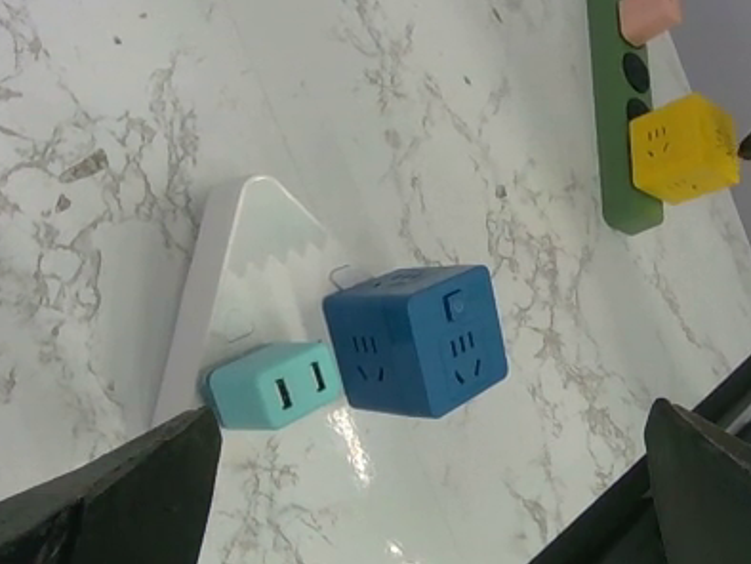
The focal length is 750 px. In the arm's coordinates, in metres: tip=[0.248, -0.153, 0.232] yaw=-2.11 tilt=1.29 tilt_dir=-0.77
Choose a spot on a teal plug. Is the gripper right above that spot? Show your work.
Teal plug: at (277, 383)
Spot straight below the gripper: (104, 510)
Offset right in the picture: about 0.036 m
Offset up in the picture: about 0.045 m
Picture right, in the arm's axes = (cos(yaw), sin(yaw)) = (cos(-2.11), sin(-2.11)) = (-0.513, -0.858)
Picture up, in the arm's axes = (-sin(yaw), cos(yaw)) = (0.858, -0.513)
Move = offset right * picture right + offset up * picture up = 0.036 * (-0.513, -0.858) + 0.045 * (0.858, -0.513) = (0.020, -0.054) m
New position = tip + move = (0.248, -0.153) + (0.020, -0.054) = (0.268, -0.207) m
Distance to move = sqrt(0.020^2 + (-0.054)^2) = 0.058 m
Lined up (within 0.02 m)? 0.058 >= 0.02, so no
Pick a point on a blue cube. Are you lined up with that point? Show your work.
Blue cube: at (416, 336)
Spot straight below the gripper: (104, 510)
Offset right in the picture: about 0.096 m
Offset up in the picture: about 0.074 m
Picture right, in the arm's axes = (cos(yaw), sin(yaw)) = (cos(-2.11), sin(-2.11)) = (-0.513, -0.858)
Picture up, in the arm's axes = (-sin(yaw), cos(yaw)) = (0.858, -0.513)
Move = offset right * picture right + offset up * picture up = 0.096 * (-0.513, -0.858) + 0.074 * (0.858, -0.513) = (0.014, -0.120) m
New position = tip + move = (0.248, -0.153) + (0.014, -0.120) = (0.262, -0.273) m
Distance to move = sqrt(0.014^2 + (-0.120)^2) = 0.121 m
Lined up (within 0.02 m)? 0.121 >= 0.02, so no
